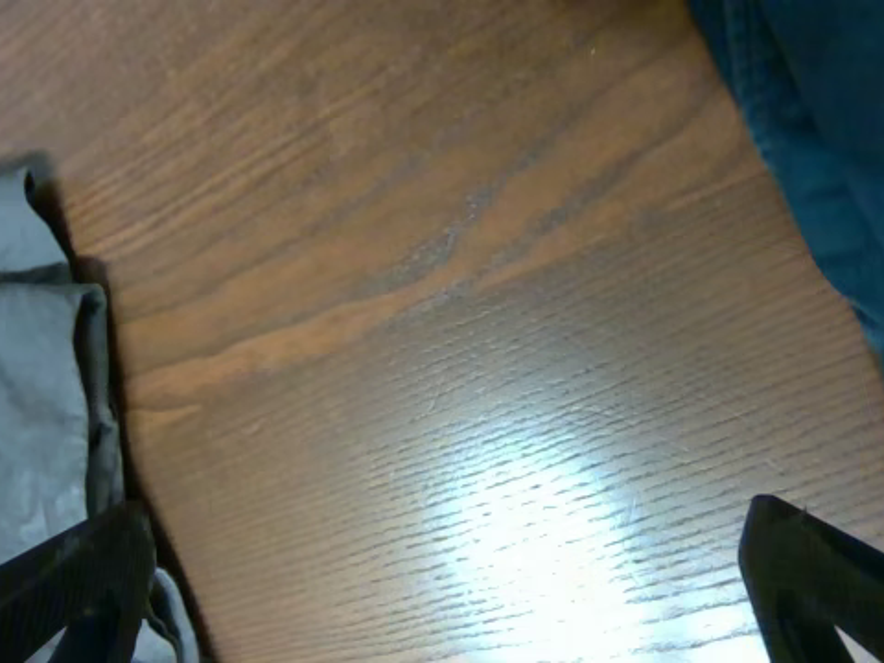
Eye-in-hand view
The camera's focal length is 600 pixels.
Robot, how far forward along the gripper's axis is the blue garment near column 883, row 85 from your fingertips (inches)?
4.4 in.
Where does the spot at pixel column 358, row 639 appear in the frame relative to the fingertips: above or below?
Below.
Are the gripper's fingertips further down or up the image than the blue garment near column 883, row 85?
Down.
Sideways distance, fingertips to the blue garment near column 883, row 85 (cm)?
Right by 12.5 cm.
